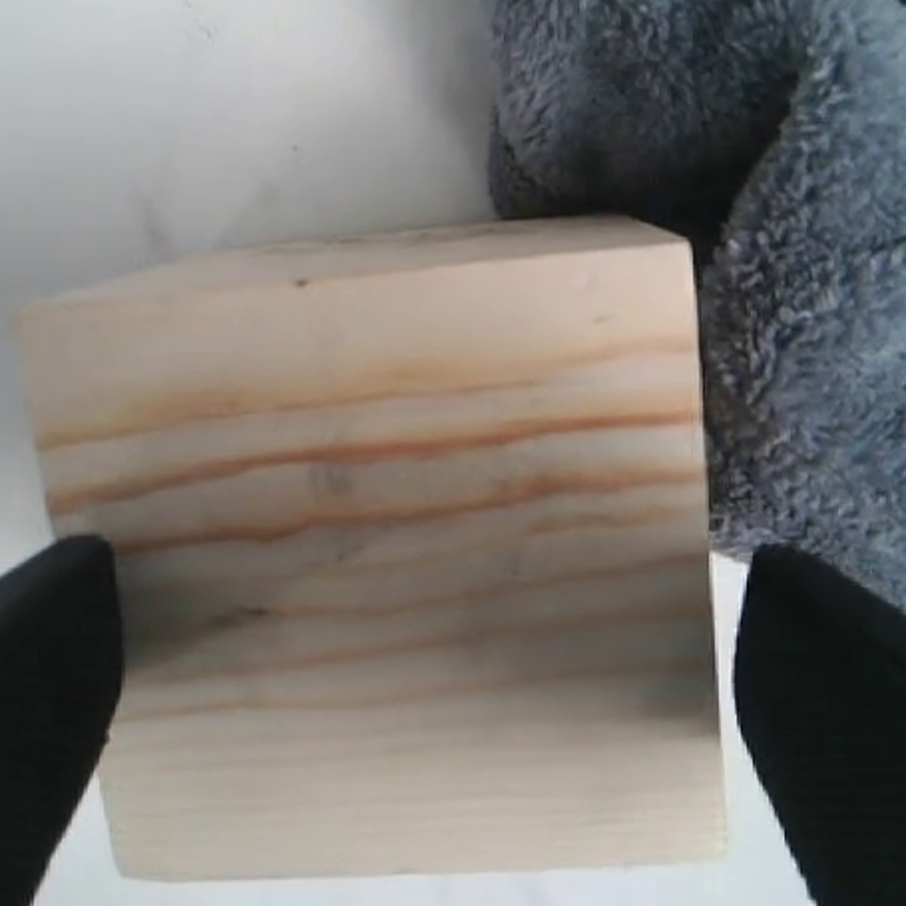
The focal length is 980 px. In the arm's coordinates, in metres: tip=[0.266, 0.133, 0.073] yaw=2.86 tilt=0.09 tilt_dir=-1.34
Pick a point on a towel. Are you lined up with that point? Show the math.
Towel: pixel (831, 118)
Where the gripper would land: (429, 663)
Error right in the image ~ 0.043 m
Error up in the image ~ 0.066 m
Image right, in the arm's axes = (cos(yaw), sin(yaw)) = (cos(2.86), sin(2.86)) = (-0.961, 0.278)
Image up, in the arm's axes = (-sin(yaw), cos(yaw)) = (-0.278, -0.961)
Move = error right * image right + error up * image up = 0.043 * (-0.961, 0.278) + 0.066 * (-0.278, -0.961) = (-0.060, -0.051) m
Goal = tip + move = (0.266, 0.133) + (-0.060, -0.051) = (0.206, 0.082) m
Length of the move = sqrt((-0.060)**2 + (-0.051)**2) = 0.079 m
Lined up (within 0.02 m)? 0.079 >= 0.02, so no
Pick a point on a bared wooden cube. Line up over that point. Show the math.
Bared wooden cube: pixel (389, 472)
Where the gripper would land: (429, 663)
Error right in the image ~ -0.005 m
Error up in the image ~ 0.026 m
Image right, in the arm's axes = (cos(yaw), sin(yaw)) = (cos(2.86), sin(2.86)) = (-0.961, 0.278)
Image up, in the arm's axes = (-sin(yaw), cos(yaw)) = (-0.278, -0.961)
Move = error right * image right + error up * image up = -0.005 * (-0.961, 0.278) + 0.026 * (-0.278, -0.961) = (-0.002, -0.026) m
Goal = tip + move = (0.266, 0.133) + (-0.002, -0.026) = (0.264, 0.107) m
Length of the move = sqrt((-0.002)**2 + (-0.026)**2) = 0.026 m
Already lined up (within 0.02 m)? 0.026 >= 0.02, so no
